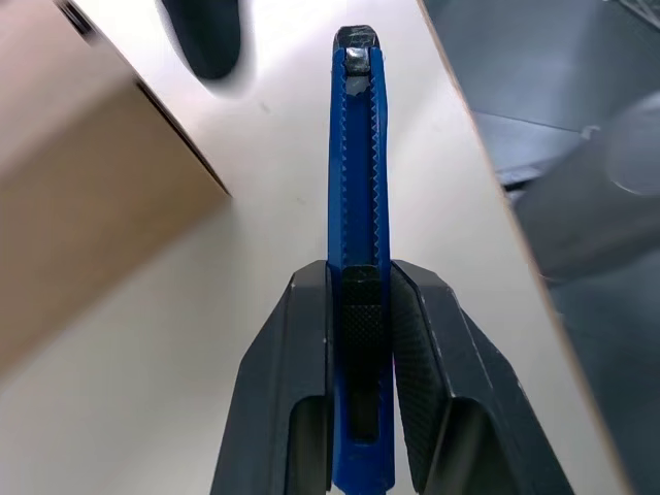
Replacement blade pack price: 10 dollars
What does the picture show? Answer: A dark gripper holds a blue utility cutter upright over a white tabletop, with a brown box at the left and a blurry grey object at the right.
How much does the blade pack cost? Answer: The replacement blade pack costs 10 dollars.
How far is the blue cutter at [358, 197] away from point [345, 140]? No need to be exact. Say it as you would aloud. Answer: sixteen millimetres
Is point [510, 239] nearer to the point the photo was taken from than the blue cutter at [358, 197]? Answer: no
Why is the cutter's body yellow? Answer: The cutter's body is actually blue, not yellow.
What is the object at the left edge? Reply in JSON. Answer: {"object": "brown cardboard box"}
